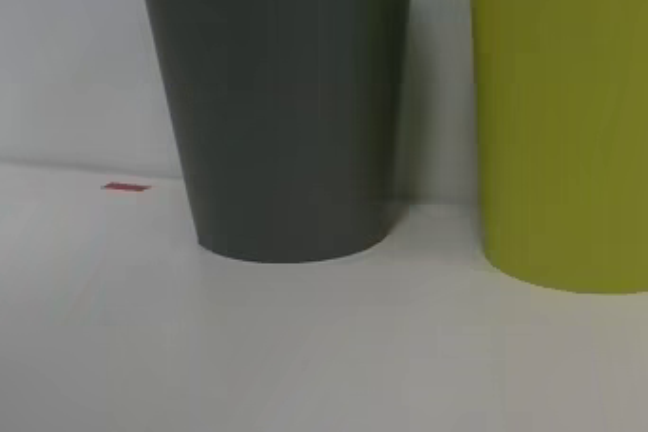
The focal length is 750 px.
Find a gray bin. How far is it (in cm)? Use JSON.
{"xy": [283, 74], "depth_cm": 48.5}
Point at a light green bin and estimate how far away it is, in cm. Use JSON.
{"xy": [605, 91], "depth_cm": 44.9}
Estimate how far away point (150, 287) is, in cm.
51.4
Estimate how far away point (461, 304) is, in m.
0.500
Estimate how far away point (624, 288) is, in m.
0.518
